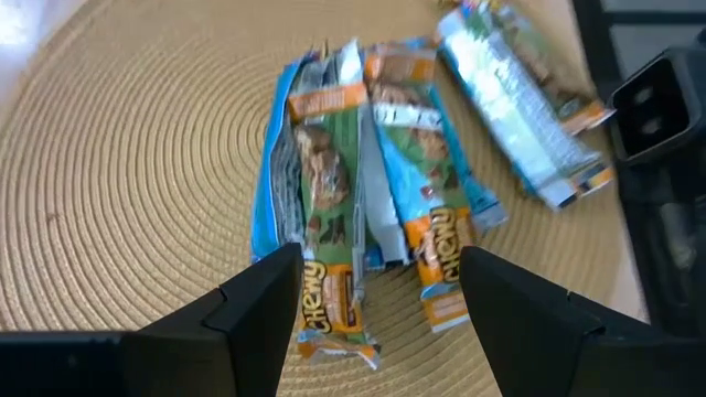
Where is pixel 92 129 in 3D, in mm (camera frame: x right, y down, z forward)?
(-163, -45, 218)

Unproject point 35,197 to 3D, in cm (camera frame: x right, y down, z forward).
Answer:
(-18.5, -0.2, 20.4)

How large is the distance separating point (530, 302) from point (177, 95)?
9.17 inches

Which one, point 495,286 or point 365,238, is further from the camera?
point 365,238

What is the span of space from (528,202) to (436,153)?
7.3 centimetres

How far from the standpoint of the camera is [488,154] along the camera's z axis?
0.687ft

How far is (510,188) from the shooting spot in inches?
8.02

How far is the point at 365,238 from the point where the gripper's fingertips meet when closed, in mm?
66

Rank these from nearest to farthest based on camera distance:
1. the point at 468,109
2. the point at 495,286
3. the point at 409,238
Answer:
the point at 495,286
the point at 409,238
the point at 468,109

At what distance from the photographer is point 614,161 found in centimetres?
20.5

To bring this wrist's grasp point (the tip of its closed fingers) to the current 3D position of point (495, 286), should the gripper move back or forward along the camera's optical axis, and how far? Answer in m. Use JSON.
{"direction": "back", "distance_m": 0.026}

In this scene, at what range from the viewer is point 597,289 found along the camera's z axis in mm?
189

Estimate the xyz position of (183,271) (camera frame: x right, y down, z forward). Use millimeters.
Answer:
(-93, 38, 191)

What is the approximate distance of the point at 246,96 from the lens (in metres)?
0.227

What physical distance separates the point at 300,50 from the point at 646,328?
234 mm

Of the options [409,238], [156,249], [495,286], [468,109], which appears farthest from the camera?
[468,109]

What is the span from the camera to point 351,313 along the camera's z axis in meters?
0.157

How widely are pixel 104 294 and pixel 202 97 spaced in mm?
127

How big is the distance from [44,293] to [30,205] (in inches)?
2.11

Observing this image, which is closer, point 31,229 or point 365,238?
point 365,238

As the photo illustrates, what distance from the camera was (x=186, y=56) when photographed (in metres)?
0.237

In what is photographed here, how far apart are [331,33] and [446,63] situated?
8.1cm

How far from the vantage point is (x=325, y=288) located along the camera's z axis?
157 mm

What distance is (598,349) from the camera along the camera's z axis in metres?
0.054

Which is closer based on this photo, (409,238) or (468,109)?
(409,238)

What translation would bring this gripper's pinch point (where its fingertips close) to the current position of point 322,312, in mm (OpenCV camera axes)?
(-25, 30, 47)

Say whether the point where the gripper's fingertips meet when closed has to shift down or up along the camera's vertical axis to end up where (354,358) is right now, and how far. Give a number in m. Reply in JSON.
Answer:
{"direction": "down", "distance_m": 0.060}
